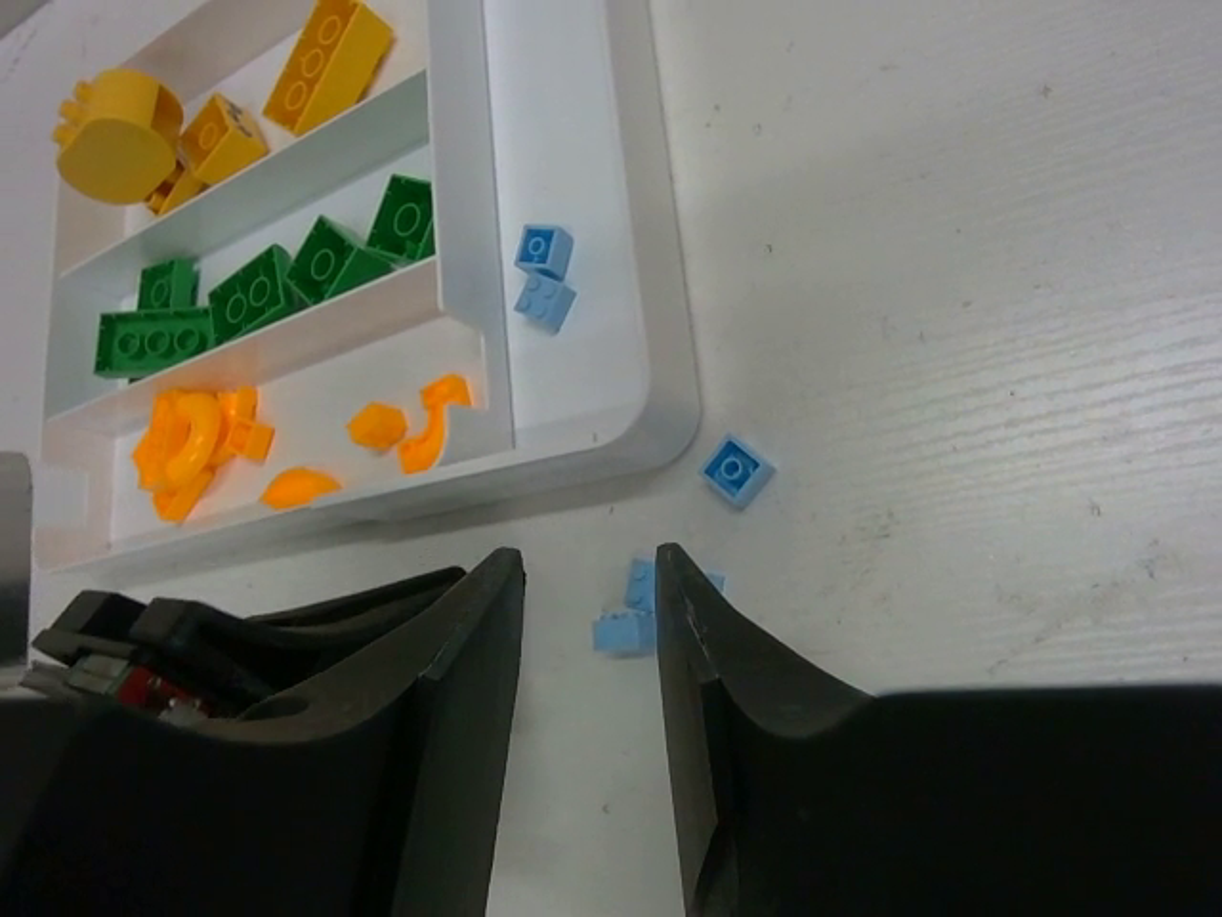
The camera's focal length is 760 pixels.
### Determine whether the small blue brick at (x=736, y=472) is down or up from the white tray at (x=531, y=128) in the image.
down

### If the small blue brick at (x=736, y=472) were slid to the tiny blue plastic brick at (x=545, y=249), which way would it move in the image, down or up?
up

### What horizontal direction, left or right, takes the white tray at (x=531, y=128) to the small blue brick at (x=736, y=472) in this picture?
right

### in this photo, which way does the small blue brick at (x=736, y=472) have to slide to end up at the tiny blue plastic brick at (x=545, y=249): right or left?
left

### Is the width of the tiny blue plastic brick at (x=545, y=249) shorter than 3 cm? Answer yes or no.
yes

